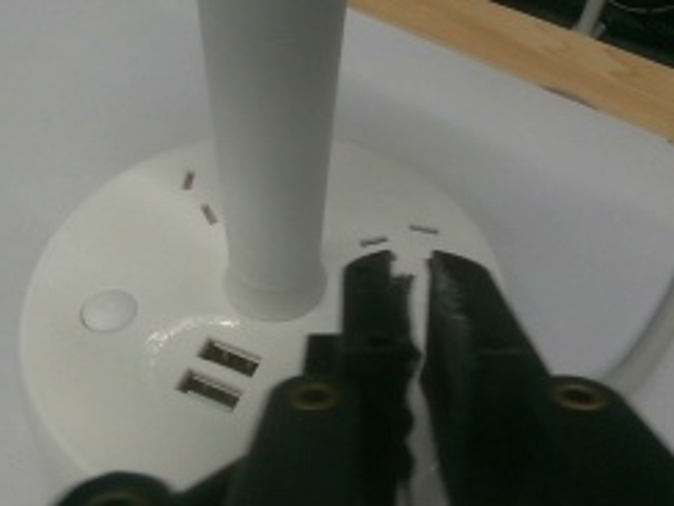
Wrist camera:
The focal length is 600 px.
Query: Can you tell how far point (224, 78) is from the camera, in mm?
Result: 96 mm
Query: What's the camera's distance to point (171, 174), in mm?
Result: 167 mm
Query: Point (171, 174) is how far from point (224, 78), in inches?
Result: 3.0 in
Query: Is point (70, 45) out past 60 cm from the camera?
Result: no
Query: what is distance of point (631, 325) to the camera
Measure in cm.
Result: 18.2 cm
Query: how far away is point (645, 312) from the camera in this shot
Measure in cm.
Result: 18.6 cm
